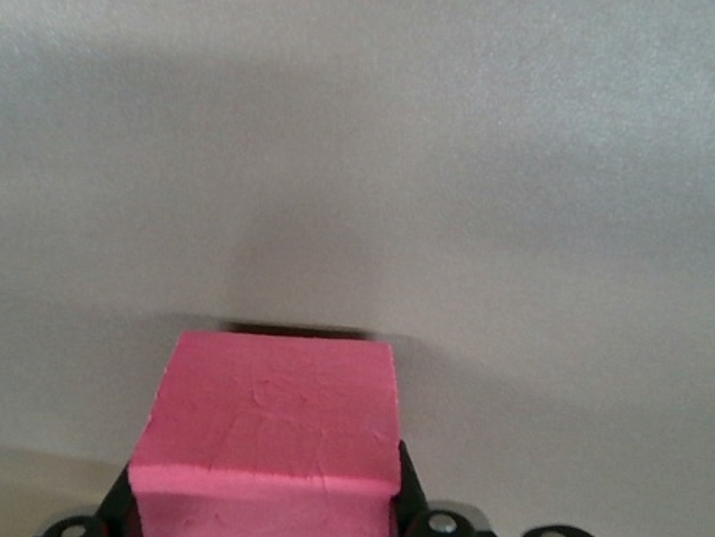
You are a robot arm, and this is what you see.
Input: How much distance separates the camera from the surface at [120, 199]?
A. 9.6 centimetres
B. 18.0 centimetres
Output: B.
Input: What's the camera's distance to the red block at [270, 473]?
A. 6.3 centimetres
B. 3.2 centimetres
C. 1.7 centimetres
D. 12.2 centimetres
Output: D.
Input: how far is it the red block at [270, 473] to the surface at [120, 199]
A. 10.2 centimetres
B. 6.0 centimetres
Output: A.
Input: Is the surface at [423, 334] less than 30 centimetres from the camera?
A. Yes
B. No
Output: A.
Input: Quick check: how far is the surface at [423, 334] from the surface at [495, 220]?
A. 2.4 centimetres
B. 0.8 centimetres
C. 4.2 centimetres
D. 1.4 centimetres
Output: C.
